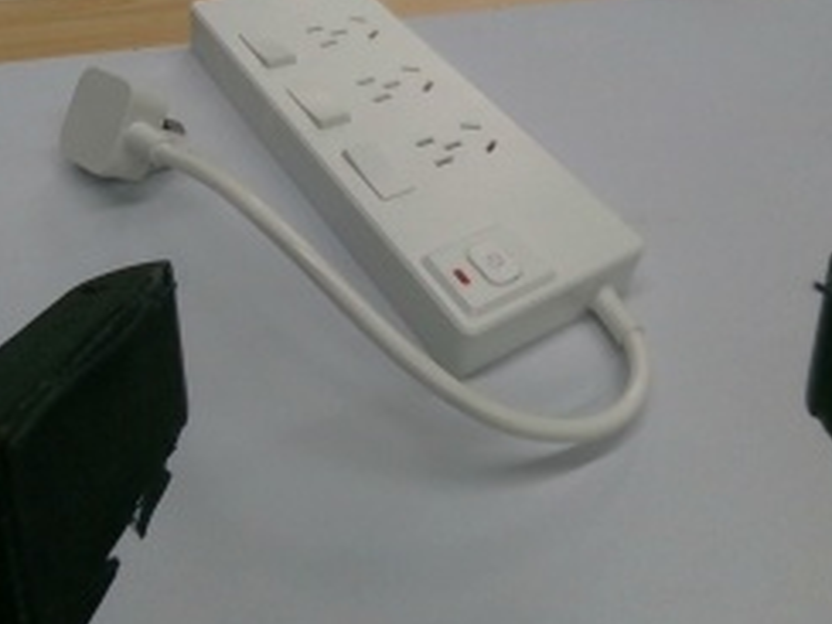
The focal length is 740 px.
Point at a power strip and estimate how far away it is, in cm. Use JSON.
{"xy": [482, 236], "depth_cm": 25.8}
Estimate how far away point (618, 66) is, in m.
0.403
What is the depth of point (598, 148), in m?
0.349
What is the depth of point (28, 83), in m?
0.318
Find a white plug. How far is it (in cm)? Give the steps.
Location: (110, 104)
Endpoints: (105, 174), (130, 85)
Size in the image = √((130 − 105)² + (174 − 85)²) = 92 px
Physical size ≈ 3.3 cm
Depth = focal length × physical size / size in the image = 740 × 3.3 / 92 = 26.5 cm
